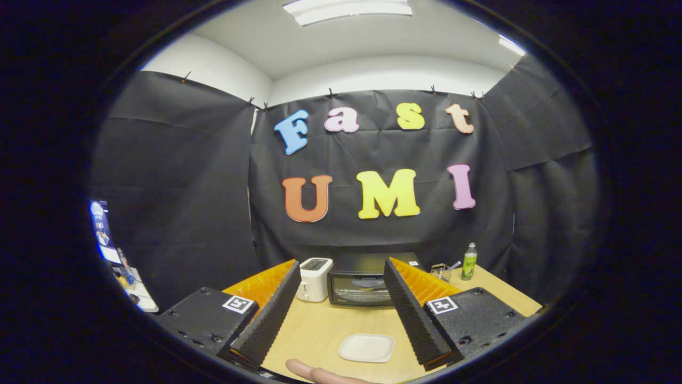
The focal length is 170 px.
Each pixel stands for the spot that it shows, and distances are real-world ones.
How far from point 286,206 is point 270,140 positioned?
585 millimetres

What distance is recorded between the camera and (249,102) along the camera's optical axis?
3.345ft

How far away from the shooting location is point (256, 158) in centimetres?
107.5

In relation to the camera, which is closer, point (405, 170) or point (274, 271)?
point (274, 271)

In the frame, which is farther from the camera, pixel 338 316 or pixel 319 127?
pixel 319 127

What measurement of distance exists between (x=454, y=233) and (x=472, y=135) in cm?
78.8

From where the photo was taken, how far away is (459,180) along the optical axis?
0.867 m

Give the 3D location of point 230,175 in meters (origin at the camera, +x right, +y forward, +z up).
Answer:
(-0.705, 0.906, 0.168)

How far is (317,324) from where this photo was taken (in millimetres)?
412

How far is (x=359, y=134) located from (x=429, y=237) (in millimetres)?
814

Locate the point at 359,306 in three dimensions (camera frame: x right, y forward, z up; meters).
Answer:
(0.052, 0.507, -0.436)

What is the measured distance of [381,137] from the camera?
1013 millimetres

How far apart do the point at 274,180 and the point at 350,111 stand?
2.446ft

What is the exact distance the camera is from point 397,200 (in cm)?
93.7

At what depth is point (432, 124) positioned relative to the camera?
0.976 meters

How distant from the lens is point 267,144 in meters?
1.117

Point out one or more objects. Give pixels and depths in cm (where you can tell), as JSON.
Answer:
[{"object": "toaster oven", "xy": [358, 286], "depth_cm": 47.1}, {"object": "desk", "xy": [315, 330]}, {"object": "white plate", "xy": [366, 348]}, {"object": "white toaster", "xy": [315, 278], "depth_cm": 54.7}]

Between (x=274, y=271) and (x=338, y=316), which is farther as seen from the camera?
(x=338, y=316)
